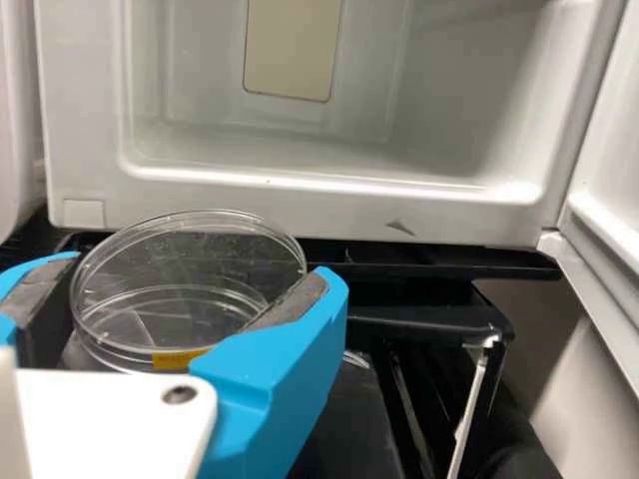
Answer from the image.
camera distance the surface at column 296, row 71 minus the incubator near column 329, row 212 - 23.2cm.
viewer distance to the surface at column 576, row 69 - 28.1cm.
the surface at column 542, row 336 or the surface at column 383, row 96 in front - The surface at column 542, row 336.
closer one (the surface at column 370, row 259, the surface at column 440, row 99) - The surface at column 370, row 259.
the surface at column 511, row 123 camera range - 33.9cm.
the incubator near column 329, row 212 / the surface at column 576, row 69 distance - 17.8cm.
